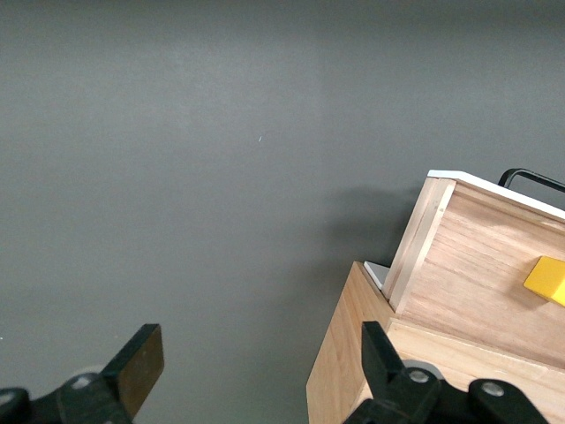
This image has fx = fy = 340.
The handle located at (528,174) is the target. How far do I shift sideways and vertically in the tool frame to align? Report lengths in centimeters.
30.4 centimeters to the right, 9.0 centimeters up

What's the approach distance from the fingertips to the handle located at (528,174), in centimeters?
About 25.6 centimeters

